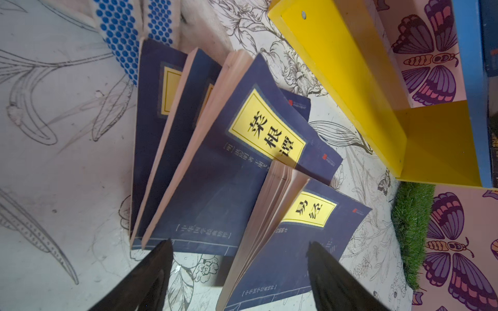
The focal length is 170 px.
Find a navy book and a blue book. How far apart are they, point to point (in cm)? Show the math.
Navy book: pixel (201, 69), depth ≈ 11.7 cm
Blue book: pixel (161, 61), depth ≈ 11.7 cm
Gap across the image ≈ 2.7 cm
Depth gap = 11.7 - 11.7 = 0.0 cm
Distance = √(gap across the image² + depth gap²) = √(2.7² + 0.0²) = 2.7 cm
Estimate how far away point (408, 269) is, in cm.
47.2
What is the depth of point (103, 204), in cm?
12.1
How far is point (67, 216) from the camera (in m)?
0.111
